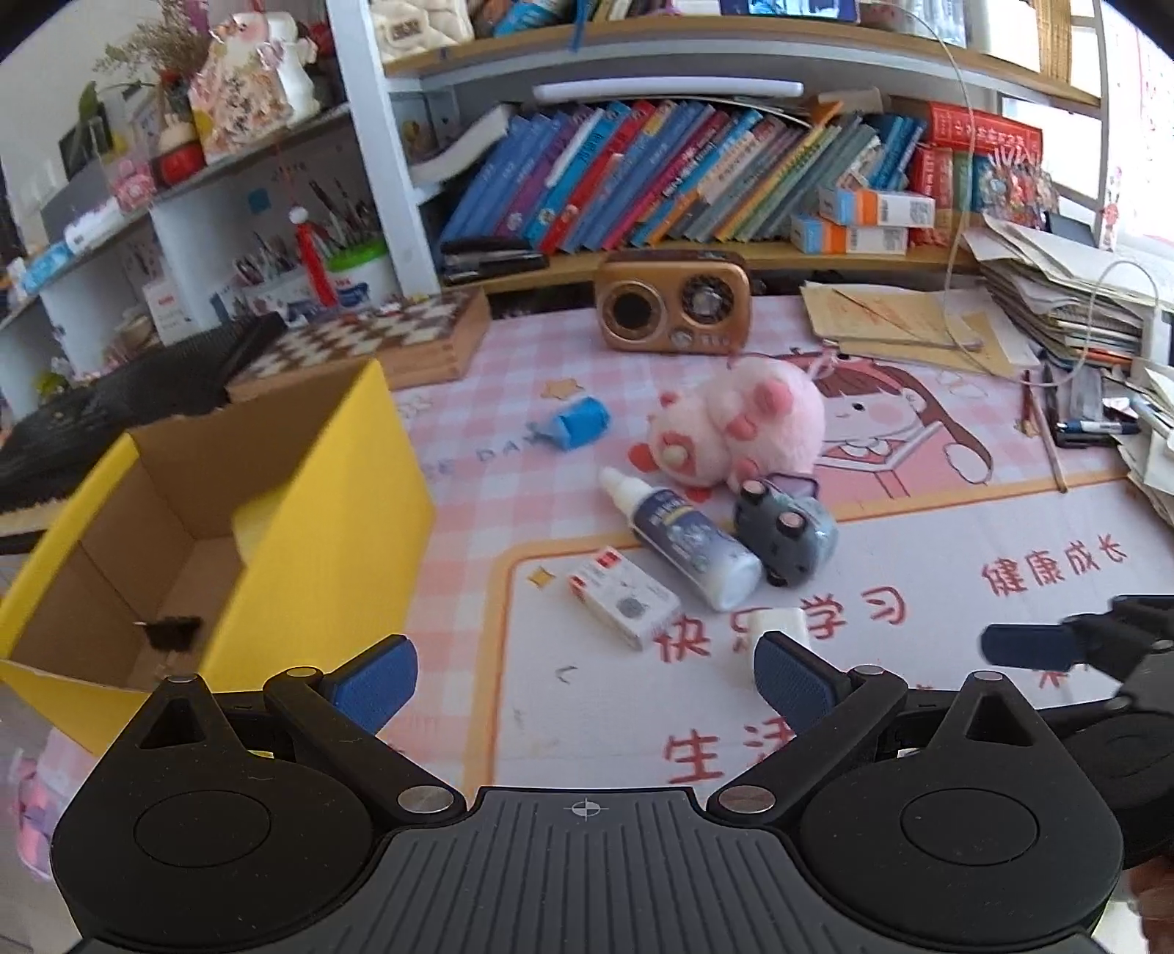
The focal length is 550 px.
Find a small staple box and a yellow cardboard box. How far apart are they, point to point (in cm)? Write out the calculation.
Small staple box: pixel (609, 584), depth ≈ 28.0 cm
Yellow cardboard box: pixel (275, 518), depth ≈ 18.9 cm
Gap across the image ≈ 13.7 cm
Depth gap = 28.0 - 18.9 = 9.1 cm
Straight-line distance = √(gap across the image² + depth gap²) = √(13.7² + 9.1²) = 16.4 cm
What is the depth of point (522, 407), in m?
0.452
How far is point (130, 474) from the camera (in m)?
0.309
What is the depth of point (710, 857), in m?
0.050
